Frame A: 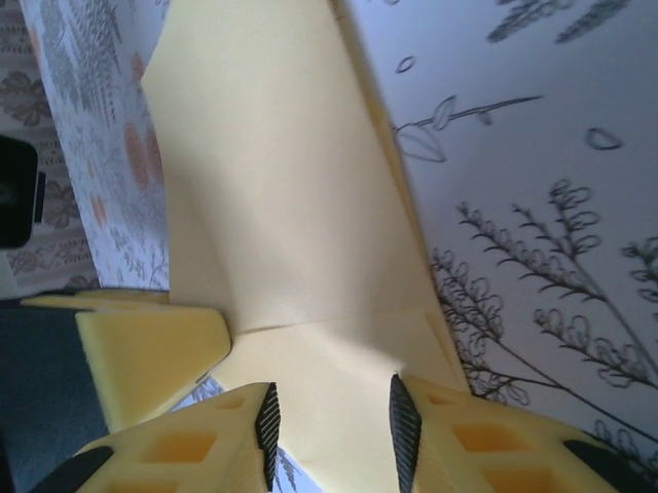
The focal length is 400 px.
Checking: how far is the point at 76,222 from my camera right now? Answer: Approx. 58.0 cm
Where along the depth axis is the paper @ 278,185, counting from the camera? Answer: Approx. 11.1 cm
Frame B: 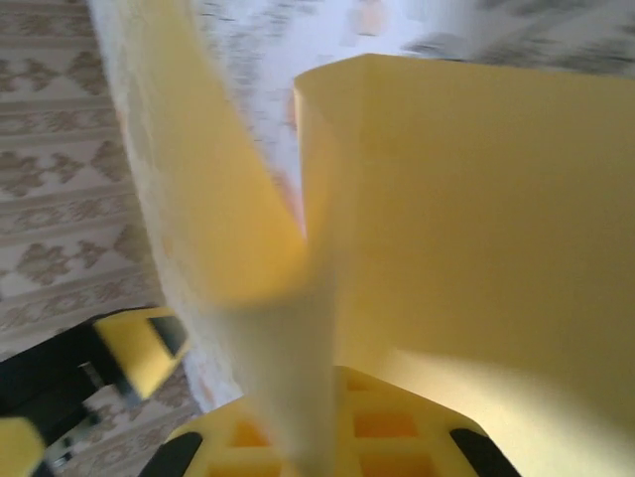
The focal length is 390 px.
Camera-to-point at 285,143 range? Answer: Approx. 16.3 cm
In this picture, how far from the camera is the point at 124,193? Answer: Approx. 65.2 cm
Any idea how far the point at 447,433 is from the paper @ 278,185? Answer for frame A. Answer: Approx. 7.4 cm
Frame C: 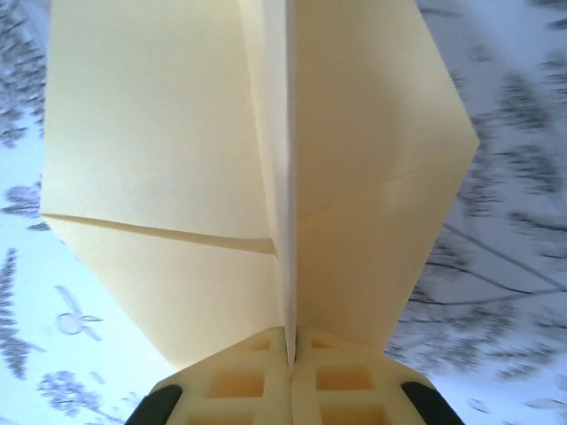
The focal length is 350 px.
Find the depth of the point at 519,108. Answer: Approx. 8.4 cm
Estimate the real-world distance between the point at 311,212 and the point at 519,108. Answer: Approx. 5.8 cm
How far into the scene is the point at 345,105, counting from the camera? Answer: Approx. 8.9 cm
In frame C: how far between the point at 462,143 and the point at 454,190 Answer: Approx. 1.2 cm
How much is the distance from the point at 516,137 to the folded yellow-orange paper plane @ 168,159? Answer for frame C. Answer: Approx. 9.2 cm
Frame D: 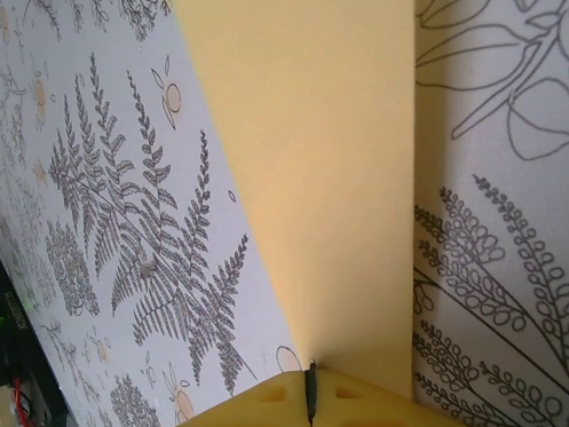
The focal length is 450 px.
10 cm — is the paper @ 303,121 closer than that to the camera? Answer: Yes
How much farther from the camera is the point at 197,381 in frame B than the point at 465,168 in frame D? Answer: 50.0 cm
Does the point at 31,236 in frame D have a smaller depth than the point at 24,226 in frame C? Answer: No
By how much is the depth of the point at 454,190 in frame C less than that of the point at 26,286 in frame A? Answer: 46.0 cm
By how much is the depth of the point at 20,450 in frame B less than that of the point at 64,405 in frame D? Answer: 17.7 cm
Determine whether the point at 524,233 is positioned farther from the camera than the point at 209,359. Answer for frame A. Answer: No
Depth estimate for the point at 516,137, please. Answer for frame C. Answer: Approx. 8.6 cm
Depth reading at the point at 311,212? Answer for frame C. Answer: Approx. 9.5 cm
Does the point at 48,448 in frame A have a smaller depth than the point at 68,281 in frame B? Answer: Yes
